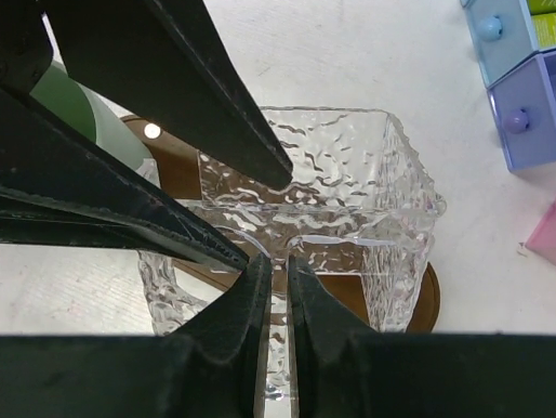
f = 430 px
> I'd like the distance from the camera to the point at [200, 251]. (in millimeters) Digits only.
113
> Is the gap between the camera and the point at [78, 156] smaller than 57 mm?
no
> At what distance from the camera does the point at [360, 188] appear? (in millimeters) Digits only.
209
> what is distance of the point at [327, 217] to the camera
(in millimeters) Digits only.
131
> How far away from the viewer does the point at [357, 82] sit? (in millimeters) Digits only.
365
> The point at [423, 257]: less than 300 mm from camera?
yes
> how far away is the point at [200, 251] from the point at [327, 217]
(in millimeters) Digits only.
41
